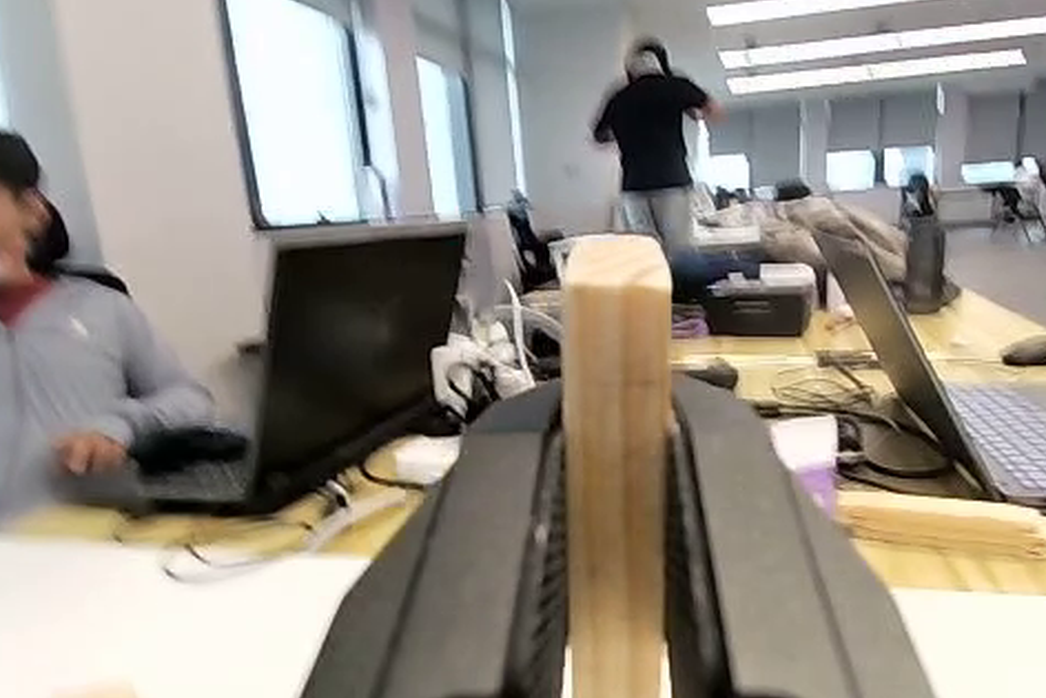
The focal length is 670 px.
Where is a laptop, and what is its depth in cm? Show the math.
Pixel: (360, 306)
Edges: (247, 512), (409, 227)
Span in the image = √((409 - 247)² + (512 - 227)²) = 328 px
Actual span ≈ 32.1 cm
Depth = focal length × actual span / span in the image = 670 × 32.1 / 328 = 65.6 cm
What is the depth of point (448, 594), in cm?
6.1
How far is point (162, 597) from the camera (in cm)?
47.5
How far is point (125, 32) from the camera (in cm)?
152.3
